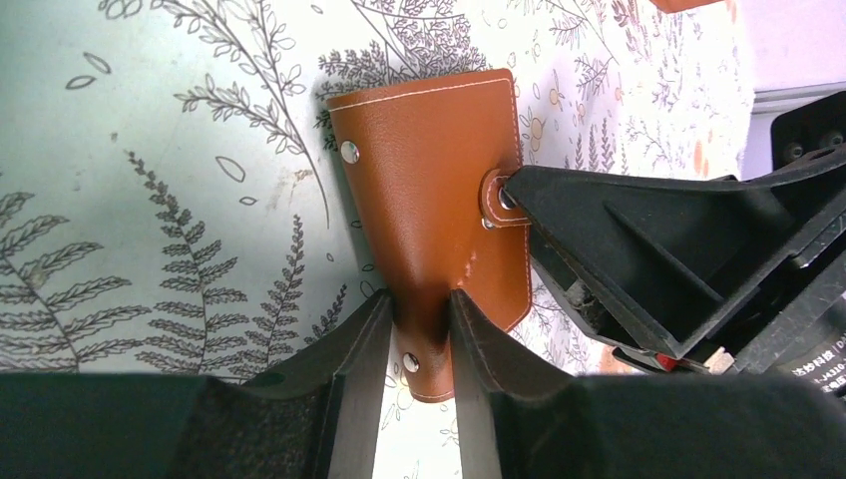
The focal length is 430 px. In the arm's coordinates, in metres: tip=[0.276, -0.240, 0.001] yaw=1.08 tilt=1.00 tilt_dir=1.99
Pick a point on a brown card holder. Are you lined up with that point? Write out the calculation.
Brown card holder: pixel (427, 137)
Where the gripper would land, going straight down: (418, 298)
Gap right in the image ≈ -0.002 m
Gap up in the image ≈ 0.053 m
Image right, in the arm's axes = (cos(yaw), sin(yaw)) = (cos(1.08), sin(1.08)) = (0.471, 0.882)
Image up, in the arm's axes = (-sin(yaw), cos(yaw)) = (-0.882, 0.471)
Move = gap right × image right + gap up × image up = -0.002 × (0.471, 0.882) + 0.053 × (-0.882, 0.471) = (-0.048, 0.023) m
Target = tip + move = (0.276, -0.240) + (-0.048, 0.023) = (0.228, -0.217) m
Distance to move = √((-0.048)² + 0.023²) = 0.053 m
Lined up (within 0.02 m)? 0.053 ≥ 0.02, so no
